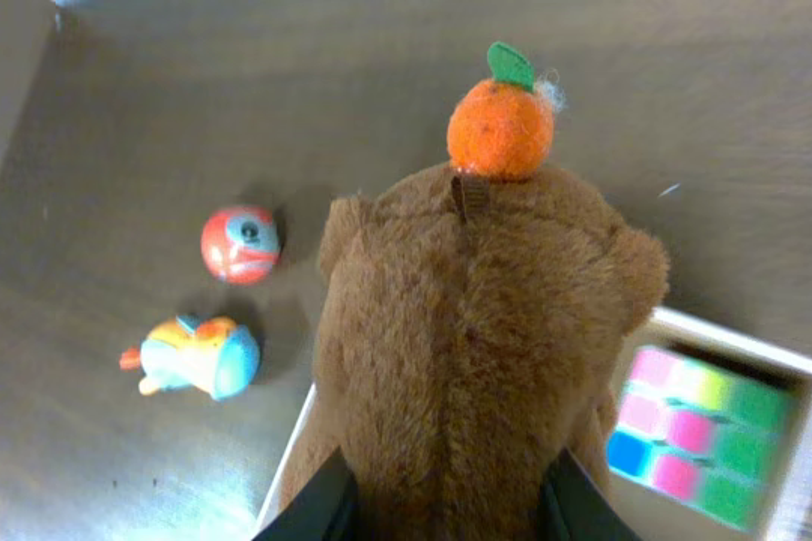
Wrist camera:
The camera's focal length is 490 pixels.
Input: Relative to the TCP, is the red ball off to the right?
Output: no
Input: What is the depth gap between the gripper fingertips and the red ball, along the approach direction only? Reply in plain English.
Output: Close to 26.9 cm.
